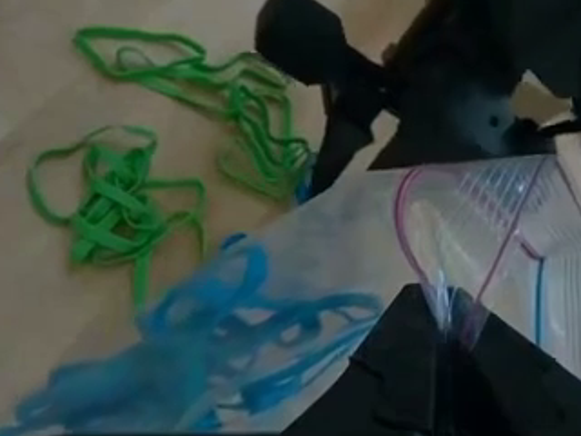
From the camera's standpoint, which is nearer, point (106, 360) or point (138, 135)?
point (106, 360)

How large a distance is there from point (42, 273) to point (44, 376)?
0.05 m

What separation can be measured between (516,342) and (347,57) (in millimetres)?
247

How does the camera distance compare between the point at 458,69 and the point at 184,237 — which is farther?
the point at 184,237

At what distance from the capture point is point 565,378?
64 millimetres

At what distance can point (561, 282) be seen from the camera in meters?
0.50

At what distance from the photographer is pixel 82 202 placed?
310 millimetres

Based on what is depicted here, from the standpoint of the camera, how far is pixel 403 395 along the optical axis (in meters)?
0.06

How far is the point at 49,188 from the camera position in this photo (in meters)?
0.31

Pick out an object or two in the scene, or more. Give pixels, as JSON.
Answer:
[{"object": "clear plastic bag", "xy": [476, 233]}]

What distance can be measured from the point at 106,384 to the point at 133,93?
0.537ft

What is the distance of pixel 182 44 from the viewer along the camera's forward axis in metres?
0.39

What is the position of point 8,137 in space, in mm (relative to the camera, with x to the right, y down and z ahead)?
(-136, -40, 307)

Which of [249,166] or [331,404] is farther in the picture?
[249,166]

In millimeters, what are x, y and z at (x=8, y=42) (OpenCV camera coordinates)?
(-145, -91, 326)

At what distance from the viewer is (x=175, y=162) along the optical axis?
13.76 inches

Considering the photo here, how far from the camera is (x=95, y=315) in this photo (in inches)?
11.59

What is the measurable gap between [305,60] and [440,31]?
0.221ft
